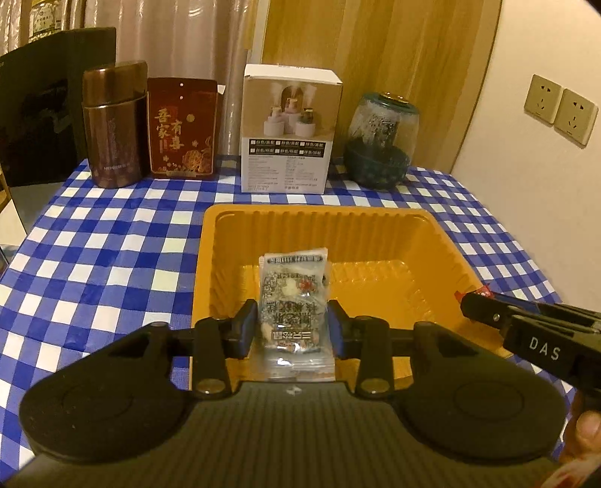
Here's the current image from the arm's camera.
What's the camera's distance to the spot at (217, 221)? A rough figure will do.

~28 centimeters.

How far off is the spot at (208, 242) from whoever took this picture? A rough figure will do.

~25 centimeters.

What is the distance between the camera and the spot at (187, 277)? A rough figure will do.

~28 centimeters.

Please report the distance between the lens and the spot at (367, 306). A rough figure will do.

~29 centimeters.

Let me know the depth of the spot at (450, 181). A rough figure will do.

~60 centimeters.

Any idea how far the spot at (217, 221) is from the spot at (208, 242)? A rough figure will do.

~4 centimeters.

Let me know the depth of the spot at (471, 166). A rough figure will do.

~57 centimeters.

